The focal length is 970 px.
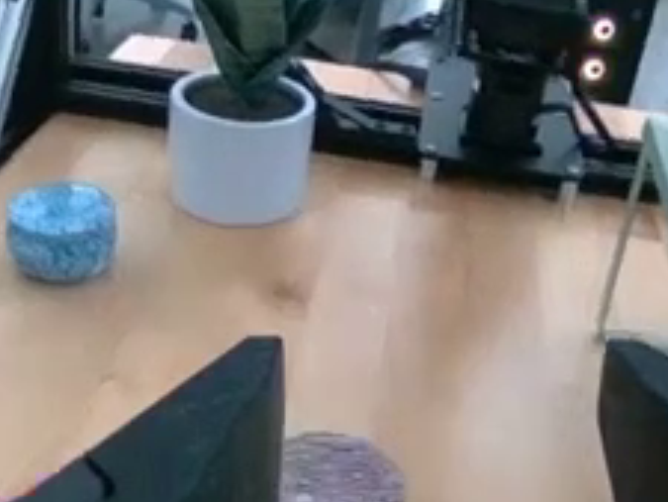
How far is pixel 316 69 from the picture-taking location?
872mm

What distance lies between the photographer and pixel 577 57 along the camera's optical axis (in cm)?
69.8

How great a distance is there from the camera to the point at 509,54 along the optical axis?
0.700 metres

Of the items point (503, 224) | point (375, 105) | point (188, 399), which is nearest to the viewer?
point (188, 399)

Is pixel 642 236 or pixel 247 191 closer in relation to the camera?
pixel 247 191

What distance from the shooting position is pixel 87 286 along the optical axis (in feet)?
1.844

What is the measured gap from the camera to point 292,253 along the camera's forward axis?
0.616m

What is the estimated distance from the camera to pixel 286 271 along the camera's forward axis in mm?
595

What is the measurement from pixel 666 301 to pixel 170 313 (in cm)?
31.2

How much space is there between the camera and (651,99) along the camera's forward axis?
3166 millimetres

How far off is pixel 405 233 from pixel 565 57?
0.603 ft

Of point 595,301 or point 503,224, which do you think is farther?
point 503,224

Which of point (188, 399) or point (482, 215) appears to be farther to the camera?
point (482, 215)

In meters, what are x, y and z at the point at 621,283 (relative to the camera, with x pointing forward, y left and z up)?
(0.624, -0.188, -0.021)

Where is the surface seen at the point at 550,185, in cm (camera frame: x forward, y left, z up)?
(71.9, -16.3, 5.0)

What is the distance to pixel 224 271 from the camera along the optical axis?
0.588 m

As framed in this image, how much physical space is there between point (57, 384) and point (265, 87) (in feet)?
0.788

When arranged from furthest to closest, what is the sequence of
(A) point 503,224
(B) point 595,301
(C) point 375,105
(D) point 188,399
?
(C) point 375,105 → (A) point 503,224 → (B) point 595,301 → (D) point 188,399

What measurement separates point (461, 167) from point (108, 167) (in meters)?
0.257

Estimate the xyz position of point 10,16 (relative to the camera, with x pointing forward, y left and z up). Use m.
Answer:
(0.690, 0.231, 0.169)

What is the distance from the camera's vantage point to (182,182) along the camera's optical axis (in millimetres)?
641

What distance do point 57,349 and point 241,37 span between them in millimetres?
216

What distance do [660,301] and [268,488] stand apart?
558 millimetres
